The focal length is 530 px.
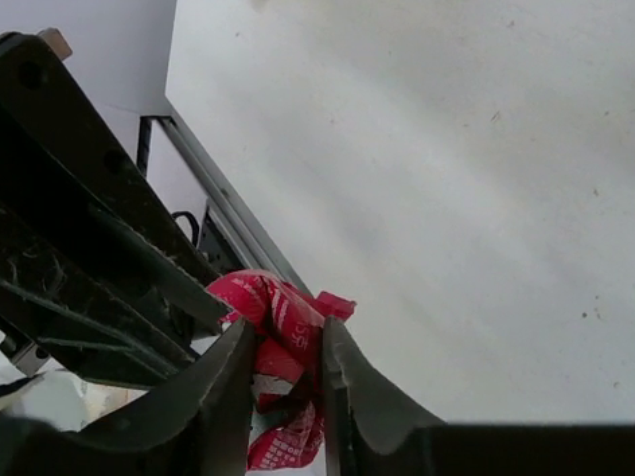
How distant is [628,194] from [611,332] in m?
0.06

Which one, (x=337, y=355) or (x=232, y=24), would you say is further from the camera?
(x=232, y=24)

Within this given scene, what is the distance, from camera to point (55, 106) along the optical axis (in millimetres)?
153

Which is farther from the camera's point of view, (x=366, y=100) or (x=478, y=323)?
(x=366, y=100)

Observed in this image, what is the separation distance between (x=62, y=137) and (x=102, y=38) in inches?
21.93

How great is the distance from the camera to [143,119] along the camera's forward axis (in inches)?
28.67

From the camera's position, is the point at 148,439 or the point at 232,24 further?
the point at 232,24

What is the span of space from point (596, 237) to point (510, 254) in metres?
0.05

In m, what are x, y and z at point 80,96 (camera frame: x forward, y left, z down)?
(0.158, 0.071, -0.042)

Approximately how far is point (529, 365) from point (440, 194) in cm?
10.9

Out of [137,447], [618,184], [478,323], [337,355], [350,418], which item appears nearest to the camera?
[137,447]

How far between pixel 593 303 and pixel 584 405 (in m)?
0.05

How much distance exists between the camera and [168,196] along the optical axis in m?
0.70

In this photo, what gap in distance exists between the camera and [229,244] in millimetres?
564

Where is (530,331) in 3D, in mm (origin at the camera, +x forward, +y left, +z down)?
(274, -112, 49)

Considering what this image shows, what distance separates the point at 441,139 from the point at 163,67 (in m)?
0.50

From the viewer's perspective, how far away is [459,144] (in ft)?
0.99

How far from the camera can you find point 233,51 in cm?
51.0

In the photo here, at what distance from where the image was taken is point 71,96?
15.6 centimetres

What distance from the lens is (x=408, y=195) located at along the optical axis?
1.111 ft

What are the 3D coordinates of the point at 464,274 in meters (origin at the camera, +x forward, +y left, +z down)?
(0.307, -0.086, 0.022)

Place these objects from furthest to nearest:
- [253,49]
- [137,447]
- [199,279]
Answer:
1. [253,49]
2. [199,279]
3. [137,447]

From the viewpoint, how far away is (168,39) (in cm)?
67.9
